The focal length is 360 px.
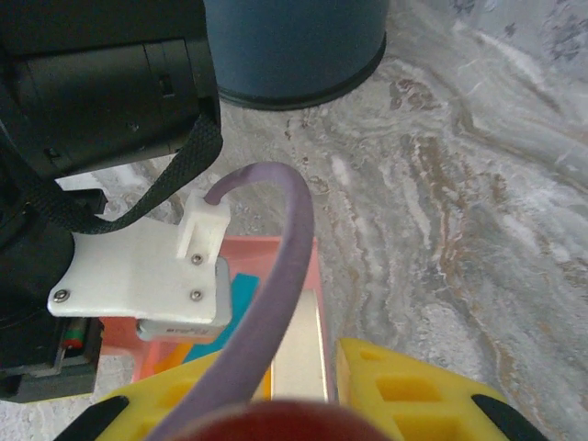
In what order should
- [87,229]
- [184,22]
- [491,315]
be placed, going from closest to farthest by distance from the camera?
[184,22], [87,229], [491,315]

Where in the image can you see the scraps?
[241, 296]

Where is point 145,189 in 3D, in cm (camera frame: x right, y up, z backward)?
(-13.5, 2.8, -32.3)

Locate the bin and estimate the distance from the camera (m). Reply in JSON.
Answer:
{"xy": [294, 46], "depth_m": 0.303}

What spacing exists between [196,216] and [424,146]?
24.5 cm

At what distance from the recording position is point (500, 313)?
26.2 cm

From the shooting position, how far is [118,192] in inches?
12.71

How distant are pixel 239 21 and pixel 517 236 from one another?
0.28 meters

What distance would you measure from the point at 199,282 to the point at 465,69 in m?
0.36

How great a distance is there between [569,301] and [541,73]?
244mm

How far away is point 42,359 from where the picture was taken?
0.460 ft

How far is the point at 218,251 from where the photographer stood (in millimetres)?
183

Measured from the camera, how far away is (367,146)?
33.6 cm

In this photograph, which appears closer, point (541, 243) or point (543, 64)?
point (541, 243)

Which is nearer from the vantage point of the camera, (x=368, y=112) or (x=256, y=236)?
(x=256, y=236)

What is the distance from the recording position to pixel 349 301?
0.27m

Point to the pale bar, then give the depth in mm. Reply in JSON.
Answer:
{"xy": [301, 344], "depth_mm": 90}

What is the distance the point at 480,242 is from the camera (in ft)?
0.94

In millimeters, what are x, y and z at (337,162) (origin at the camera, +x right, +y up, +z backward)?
(39, 54, -329)

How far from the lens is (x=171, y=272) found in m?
0.17

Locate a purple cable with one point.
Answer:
(287, 249)

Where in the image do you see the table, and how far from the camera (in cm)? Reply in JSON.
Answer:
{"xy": [459, 184], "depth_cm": 31.3}
